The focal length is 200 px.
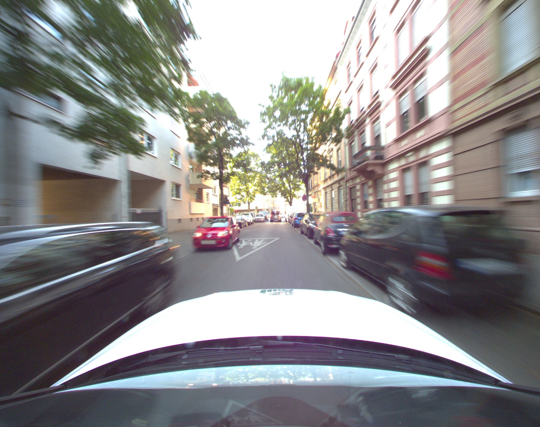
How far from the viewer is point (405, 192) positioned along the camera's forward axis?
1043 cm

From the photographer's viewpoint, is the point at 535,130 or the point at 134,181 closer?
the point at 535,130

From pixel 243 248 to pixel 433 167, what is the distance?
859cm

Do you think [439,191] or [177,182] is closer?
[439,191]

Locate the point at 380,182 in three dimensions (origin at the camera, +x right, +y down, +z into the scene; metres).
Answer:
(7.11, -1.95, 12.98)

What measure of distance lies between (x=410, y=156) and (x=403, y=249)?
8582 millimetres

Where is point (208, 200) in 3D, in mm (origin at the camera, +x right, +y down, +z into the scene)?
(-7744, -1584, 25915)

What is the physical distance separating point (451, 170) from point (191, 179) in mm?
19133

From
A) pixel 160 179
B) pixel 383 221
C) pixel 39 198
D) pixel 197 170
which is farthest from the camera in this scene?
pixel 197 170

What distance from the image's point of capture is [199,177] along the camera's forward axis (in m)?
16.9

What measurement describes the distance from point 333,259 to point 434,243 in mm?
4081

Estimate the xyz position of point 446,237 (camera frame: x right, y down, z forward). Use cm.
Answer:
(255, 34, 289)

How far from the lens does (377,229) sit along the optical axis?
379 cm

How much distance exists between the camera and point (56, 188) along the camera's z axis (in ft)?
36.8

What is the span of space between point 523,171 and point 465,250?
5452 mm

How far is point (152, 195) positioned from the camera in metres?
15.8

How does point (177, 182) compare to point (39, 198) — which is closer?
point (39, 198)

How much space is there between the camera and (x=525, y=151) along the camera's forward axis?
211 inches

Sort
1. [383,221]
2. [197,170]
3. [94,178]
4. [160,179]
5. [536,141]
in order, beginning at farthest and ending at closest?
[197,170]
[160,179]
[94,178]
[536,141]
[383,221]

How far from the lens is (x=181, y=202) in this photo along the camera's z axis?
18219 mm

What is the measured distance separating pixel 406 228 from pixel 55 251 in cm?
537

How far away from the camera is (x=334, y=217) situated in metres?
7.33

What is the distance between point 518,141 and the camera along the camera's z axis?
217 inches
